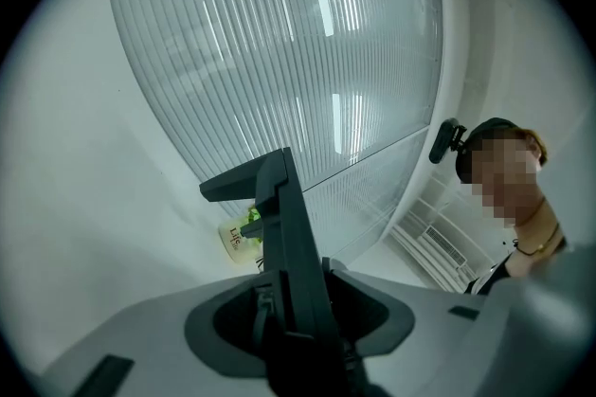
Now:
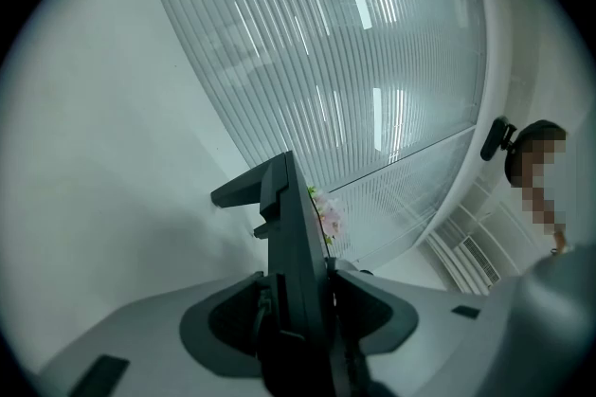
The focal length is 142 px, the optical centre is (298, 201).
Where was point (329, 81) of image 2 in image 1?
[291, 88]
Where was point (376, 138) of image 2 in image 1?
[336, 142]
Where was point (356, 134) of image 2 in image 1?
[316, 138]
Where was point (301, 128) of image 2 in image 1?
[259, 135]
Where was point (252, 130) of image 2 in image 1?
[208, 138]
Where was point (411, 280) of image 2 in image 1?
[382, 271]
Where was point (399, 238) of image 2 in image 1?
[366, 233]
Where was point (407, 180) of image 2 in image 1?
[369, 180]
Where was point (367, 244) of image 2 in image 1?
[335, 242]
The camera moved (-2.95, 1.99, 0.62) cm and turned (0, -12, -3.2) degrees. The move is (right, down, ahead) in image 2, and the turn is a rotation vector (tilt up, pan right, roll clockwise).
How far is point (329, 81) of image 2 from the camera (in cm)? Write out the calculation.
Same point in image 1: (291, 88)
Lens distortion: too large to triangulate
Depth by eye: about 33.5 cm
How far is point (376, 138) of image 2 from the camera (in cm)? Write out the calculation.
Same point in image 1: (336, 142)
Lens distortion: too large to triangulate
Depth by eye: about 51.2 cm
